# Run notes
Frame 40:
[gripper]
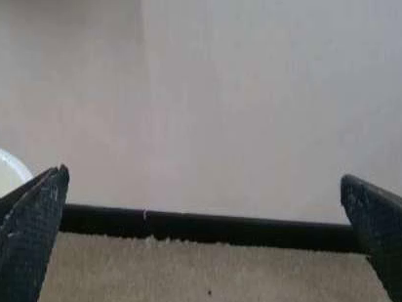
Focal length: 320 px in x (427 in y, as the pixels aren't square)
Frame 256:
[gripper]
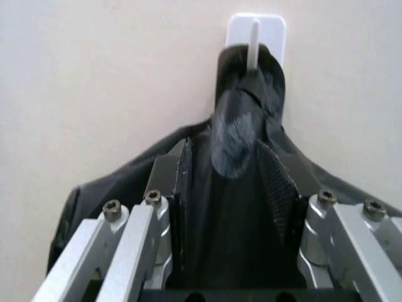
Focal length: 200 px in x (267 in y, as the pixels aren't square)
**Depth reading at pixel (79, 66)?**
23 centimeters

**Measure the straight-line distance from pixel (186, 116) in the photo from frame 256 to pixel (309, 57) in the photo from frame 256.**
12 centimeters

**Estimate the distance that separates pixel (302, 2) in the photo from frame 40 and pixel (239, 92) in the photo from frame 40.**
14 centimeters

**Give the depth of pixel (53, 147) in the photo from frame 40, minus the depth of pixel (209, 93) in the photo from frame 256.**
39 centimeters

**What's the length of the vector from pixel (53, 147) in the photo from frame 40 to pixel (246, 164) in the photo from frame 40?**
37 centimeters

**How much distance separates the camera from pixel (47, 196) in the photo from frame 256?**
22 centimeters

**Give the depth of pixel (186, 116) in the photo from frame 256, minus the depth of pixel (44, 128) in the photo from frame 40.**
-37 centimeters

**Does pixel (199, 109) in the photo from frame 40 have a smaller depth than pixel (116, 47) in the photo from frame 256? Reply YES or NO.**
NO

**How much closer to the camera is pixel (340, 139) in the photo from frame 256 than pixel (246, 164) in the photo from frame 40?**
46 centimeters

